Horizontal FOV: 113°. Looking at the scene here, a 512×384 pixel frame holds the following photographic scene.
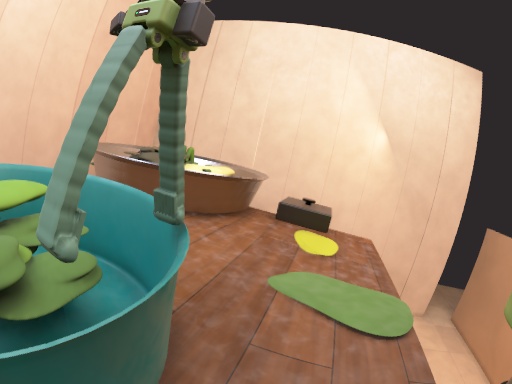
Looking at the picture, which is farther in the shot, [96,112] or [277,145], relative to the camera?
[277,145]

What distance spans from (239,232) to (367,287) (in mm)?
479

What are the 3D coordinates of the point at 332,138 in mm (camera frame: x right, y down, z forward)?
(587, -411, 1914)

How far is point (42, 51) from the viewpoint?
3.379 feet

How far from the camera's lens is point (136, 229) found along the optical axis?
0.440 metres

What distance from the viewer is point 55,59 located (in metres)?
1.142

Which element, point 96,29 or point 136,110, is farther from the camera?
point 136,110

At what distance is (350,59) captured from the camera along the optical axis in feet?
5.930

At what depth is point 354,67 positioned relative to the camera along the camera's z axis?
1.806 meters

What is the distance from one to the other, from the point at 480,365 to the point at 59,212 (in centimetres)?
230.9

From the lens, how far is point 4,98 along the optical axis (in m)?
0.902

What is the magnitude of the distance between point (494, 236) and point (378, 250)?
1059 mm

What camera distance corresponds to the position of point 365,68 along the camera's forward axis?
178.1 centimetres

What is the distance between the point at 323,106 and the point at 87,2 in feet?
6.298

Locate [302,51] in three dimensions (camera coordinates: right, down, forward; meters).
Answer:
(0.383, -1.157, 1.911)

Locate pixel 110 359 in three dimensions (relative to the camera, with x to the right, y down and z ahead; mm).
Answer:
(-101, 116, 135)

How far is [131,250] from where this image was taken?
0.449 metres

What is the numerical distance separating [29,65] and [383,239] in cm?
272.2

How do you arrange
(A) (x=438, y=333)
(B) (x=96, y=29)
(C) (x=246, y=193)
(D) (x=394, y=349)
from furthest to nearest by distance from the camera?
(A) (x=438, y=333) > (B) (x=96, y=29) > (C) (x=246, y=193) > (D) (x=394, y=349)

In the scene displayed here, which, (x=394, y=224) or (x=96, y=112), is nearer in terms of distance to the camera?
(x=96, y=112)

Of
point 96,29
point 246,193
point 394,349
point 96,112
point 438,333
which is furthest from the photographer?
point 438,333

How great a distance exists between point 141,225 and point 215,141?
6.015 ft

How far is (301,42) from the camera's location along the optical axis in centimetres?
190.5
